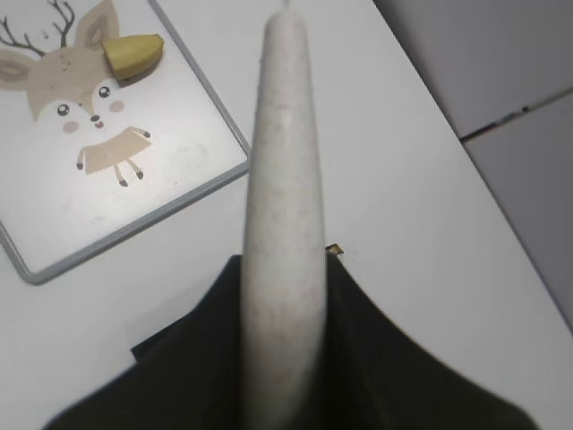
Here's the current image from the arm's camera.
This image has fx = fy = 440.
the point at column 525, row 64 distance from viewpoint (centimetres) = 39.5
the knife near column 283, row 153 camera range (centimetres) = 10.2
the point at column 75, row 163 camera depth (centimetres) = 38.3
